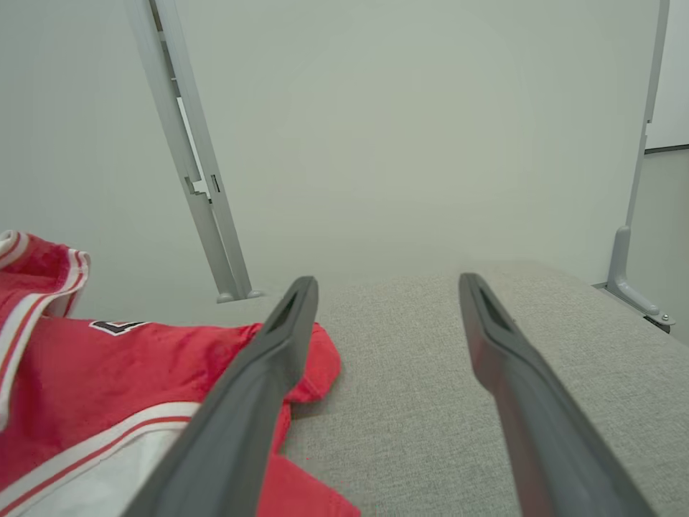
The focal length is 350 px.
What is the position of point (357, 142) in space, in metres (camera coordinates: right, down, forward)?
(0.027, -0.235, 0.715)

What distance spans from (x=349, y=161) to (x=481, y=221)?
338 millimetres

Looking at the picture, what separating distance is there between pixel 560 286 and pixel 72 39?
0.875 meters

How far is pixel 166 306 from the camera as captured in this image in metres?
0.825

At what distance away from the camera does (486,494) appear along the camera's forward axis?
0.208 metres

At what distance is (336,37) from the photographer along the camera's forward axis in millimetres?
647

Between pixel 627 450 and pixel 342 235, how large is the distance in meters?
0.626

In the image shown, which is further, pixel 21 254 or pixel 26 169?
pixel 26 169

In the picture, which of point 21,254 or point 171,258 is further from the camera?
point 171,258

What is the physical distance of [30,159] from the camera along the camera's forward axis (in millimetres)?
691

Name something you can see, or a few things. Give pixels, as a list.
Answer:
- garment (95,373)

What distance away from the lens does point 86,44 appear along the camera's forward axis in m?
0.631

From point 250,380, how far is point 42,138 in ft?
2.777

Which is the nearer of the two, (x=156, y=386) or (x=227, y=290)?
(x=156, y=386)

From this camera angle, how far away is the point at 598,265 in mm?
873

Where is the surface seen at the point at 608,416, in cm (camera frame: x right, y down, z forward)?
(19.4, 11.7, 24.1)

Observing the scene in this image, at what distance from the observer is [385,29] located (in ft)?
2.125

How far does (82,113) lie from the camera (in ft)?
2.201
